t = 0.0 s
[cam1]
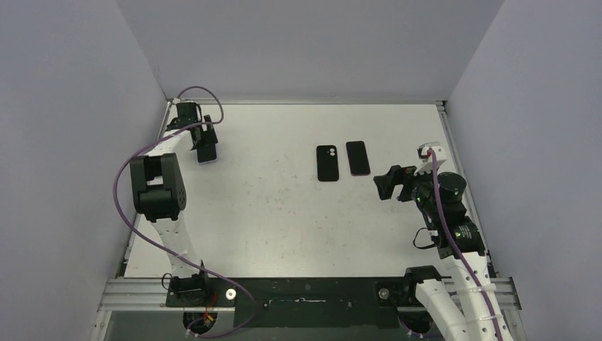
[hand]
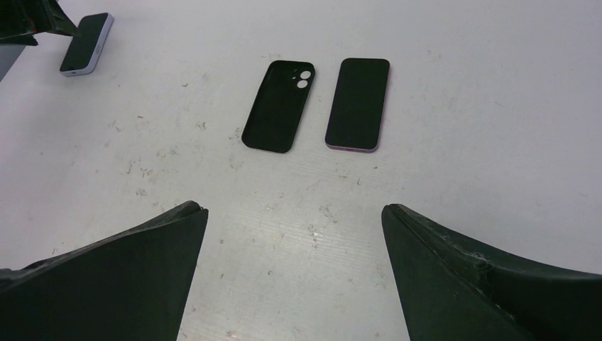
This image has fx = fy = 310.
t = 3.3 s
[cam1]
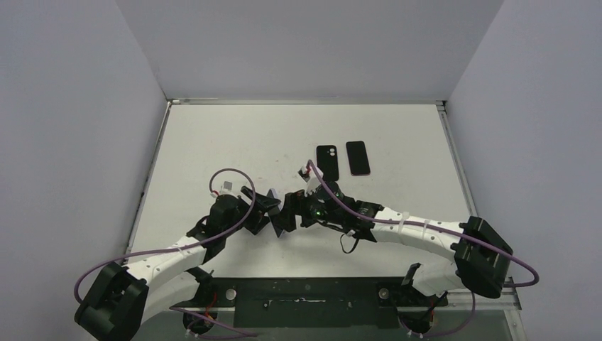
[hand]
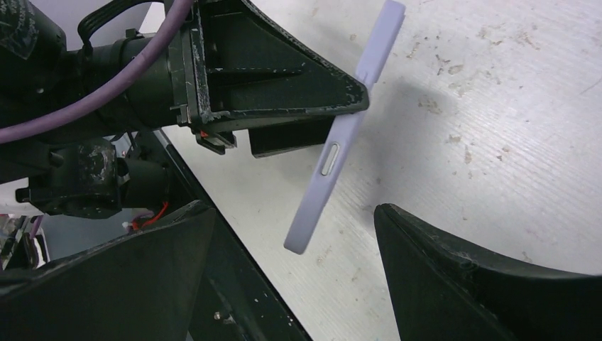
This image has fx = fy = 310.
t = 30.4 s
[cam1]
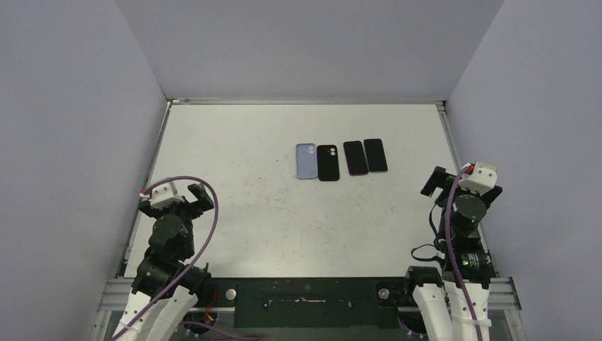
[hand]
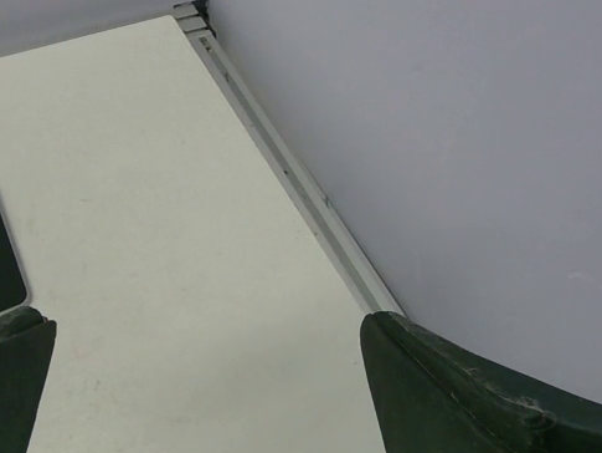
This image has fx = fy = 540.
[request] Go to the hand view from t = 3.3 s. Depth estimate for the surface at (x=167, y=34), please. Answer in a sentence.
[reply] The surface at (x=167, y=34) sits 13.9 centimetres from the camera.
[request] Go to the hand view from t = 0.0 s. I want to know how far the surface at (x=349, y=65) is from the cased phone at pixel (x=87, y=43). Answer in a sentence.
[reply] distance from the surface at (x=349, y=65) to the cased phone at pixel (x=87, y=43) is roughly 52.9 centimetres
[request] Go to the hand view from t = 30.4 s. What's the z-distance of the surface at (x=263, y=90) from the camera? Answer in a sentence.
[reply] The depth of the surface at (x=263, y=90) is 62.0 centimetres.
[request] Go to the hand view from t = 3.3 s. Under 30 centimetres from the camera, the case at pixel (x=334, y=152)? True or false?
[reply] true
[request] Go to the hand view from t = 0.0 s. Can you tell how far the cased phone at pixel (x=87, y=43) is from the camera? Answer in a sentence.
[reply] The estimated depth of the cased phone at pixel (x=87, y=43) from the camera is 60.7 centimetres.
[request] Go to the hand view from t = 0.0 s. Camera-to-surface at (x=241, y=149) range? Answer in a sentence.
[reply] From the look of it, the surface at (x=241, y=149) is 44.9 centimetres from the camera.
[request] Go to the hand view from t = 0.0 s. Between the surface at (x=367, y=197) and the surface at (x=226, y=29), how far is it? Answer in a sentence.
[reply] The direct distance between the surface at (x=226, y=29) and the surface at (x=367, y=197) works out to 39.7 centimetres.
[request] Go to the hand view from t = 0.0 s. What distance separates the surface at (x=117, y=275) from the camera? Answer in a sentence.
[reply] The photo places the surface at (x=117, y=275) at a depth of 7.8 centimetres.
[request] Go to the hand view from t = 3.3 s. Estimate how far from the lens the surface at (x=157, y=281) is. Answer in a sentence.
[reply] The photo places the surface at (x=157, y=281) at a depth of 9.1 centimetres.
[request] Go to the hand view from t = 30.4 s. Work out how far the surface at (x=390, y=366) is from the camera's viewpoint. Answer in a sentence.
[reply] From the lens, the surface at (x=390, y=366) is about 13.0 centimetres away.
